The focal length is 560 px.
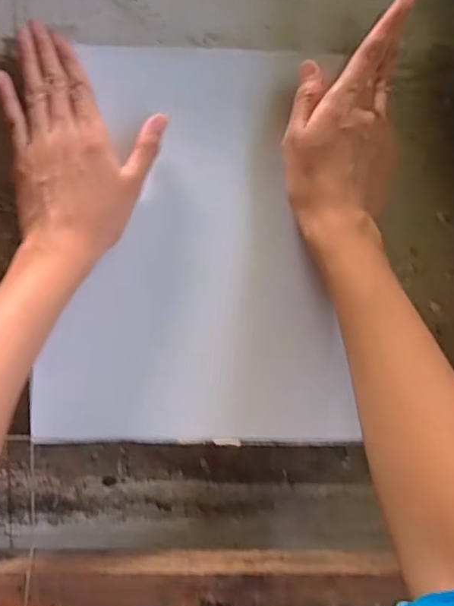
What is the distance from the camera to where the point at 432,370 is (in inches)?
12.19

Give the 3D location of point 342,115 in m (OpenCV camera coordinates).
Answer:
(0.070, -0.119, 0.375)

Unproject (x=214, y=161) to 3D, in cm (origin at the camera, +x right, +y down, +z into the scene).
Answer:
(-1.2, -9.9, 40.1)

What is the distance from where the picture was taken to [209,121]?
15.94 inches

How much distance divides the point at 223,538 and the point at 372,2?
15.78 inches

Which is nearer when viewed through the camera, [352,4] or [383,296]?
[383,296]

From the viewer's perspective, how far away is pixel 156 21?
409 mm

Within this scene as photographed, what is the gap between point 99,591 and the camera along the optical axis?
1.042ft

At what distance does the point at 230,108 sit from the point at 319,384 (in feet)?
0.669

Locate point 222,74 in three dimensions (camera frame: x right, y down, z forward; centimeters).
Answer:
(-0.7, -16.2, 40.9)

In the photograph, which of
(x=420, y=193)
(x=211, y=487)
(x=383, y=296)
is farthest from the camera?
(x=420, y=193)

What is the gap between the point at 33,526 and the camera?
0.360 meters

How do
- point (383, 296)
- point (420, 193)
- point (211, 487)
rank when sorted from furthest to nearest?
point (420, 193)
point (211, 487)
point (383, 296)

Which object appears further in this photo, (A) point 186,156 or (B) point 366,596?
(A) point 186,156

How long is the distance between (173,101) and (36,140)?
103 millimetres

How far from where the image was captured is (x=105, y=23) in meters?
0.404

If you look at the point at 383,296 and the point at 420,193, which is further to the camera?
the point at 420,193

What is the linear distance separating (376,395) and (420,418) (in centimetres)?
2.7

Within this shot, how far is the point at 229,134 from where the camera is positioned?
40.5 centimetres

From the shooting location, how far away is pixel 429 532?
0.279 metres

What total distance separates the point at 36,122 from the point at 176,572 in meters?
0.301

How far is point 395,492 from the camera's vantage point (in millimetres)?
297

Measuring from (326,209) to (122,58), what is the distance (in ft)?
0.602
